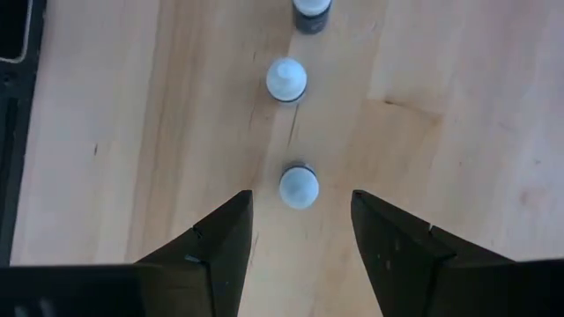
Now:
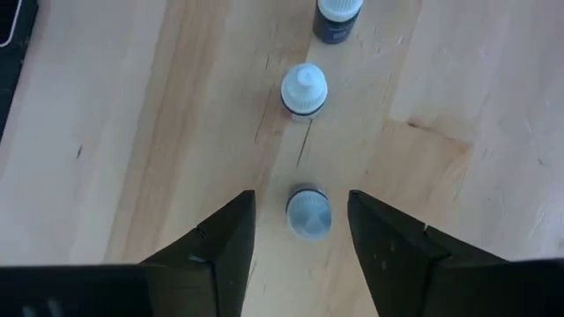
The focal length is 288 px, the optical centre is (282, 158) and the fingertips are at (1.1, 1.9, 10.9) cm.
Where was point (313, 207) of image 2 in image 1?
[302, 181]
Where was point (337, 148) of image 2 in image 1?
[323, 127]
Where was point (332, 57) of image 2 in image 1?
[313, 46]
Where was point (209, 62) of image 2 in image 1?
[202, 60]
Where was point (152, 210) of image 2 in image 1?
[164, 197]
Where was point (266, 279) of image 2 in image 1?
[267, 247]
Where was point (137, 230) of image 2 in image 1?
[152, 216]
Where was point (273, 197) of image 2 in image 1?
[269, 175]
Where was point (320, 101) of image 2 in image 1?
[301, 89]
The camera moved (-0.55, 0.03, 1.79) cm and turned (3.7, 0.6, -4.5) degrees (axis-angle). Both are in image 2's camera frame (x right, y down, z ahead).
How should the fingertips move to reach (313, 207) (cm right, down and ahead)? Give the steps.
In image 1: (302, 181)
Lens distortion: small
With the camera's turn undone = (302, 181) rotated by (-3.7, -0.6, 4.5) degrees = (296, 201)
Disparity in x = 296 − 313 = -17 px
Pixels from centre = 296 − 282 = 14 px
Depth = (focal length × move right − pixels from centre × move ahead) ÷ disparity = (288 × (-0.55) − 14 × 1.79) ÷ (-17) = (-158.4 − 25.06) ÷ (-17) = -183.46 ÷ (-17) = 10.8 cm
Right of the camera = (x − centre x) × depth ÷ focal length = (313 − 282) × 10.8 ÷ 288 = 1.2 cm
Down from the camera = (y − centre y) × depth ÷ focal length = (207 − 158) × 10.8 ÷ 288 = 1.8 cm
Offset = (right, down, depth) − fingertips = (1.2, 1.8, 10.8) − (1.1, 1.9, 10.9) = (0.1, -0.1, -0.1) cm
Between the fingers? yes
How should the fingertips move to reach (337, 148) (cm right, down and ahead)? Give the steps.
In image 1: (323, 127)
Lens distortion: small
With the camera's turn undone = (323, 127) rotated by (-3.7, -0.6, 4.5) degrees = (321, 149)
Disparity in x = 321 − 337 = -16 px
Pixels from centre = 321 − 282 = 39 px
Depth = (focal length × move right − pixels from centre × move ahead) ÷ disparity = (288 × (-0.55) − 39 × 1.79) ÷ (-16) = (-158.4 − 69.81) ÷ (-16) = -228.21 ÷ (-16) = 14.3 cm
Right of the camera = (x − centre x) × depth ÷ focal length = (337 − 282) × 14.3 ÷ 288 = 2.7 cm
Down from the camera = (y − centre y) × depth ÷ focal length = (148 − 158) × 14.3 ÷ 288 = -0.5 cm
Offset = (right, down, depth) − fingertips = (2.7, -0.5, 14.3) − (1.1, 1.9, 10.9) = (1.6, -2.4, 3.4) cm
Between the fingers? no
